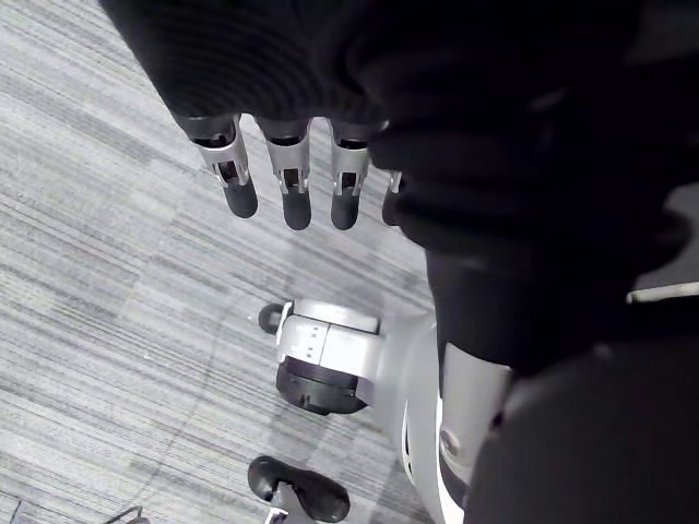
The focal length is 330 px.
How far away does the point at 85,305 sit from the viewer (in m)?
0.530

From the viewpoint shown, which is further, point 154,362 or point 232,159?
point 154,362

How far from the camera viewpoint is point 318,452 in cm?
60.6

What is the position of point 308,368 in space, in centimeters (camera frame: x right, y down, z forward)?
(-4.9, 9.2, 31.2)

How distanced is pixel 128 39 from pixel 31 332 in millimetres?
674

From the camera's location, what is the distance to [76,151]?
53.1 cm

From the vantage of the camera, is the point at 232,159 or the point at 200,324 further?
the point at 200,324

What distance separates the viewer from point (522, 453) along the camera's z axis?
6.2cm

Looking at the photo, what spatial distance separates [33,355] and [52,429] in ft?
0.402

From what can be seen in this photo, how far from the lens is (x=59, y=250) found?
0.524 metres

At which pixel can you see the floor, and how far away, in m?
(97, 284), 0.534 m

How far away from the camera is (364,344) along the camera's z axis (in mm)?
299

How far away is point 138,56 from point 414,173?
0.056 m

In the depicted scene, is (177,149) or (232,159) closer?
(232,159)

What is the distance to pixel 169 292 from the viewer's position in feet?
1.828

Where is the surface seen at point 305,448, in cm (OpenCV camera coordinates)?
(-10.0, 32.2, 60.1)

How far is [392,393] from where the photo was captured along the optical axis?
23.5 cm

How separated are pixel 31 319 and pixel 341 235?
0.517 metres
